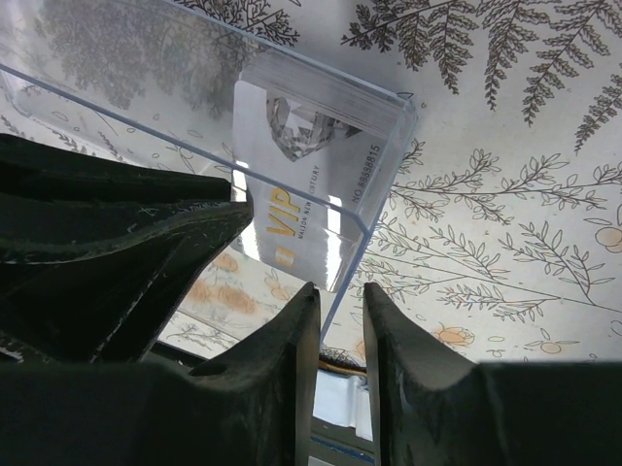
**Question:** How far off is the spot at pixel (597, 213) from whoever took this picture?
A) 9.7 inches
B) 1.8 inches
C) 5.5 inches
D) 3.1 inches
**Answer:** C)

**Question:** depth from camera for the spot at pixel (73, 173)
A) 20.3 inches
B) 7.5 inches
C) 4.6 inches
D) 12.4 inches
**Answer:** C)

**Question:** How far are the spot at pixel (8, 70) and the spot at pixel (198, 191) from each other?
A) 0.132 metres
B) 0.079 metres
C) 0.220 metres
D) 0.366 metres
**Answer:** A)

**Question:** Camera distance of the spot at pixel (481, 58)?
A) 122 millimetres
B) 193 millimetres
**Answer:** A)

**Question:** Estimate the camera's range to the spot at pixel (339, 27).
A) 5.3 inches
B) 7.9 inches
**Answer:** A)

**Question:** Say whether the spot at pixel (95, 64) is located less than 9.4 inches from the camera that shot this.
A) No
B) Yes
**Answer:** B)

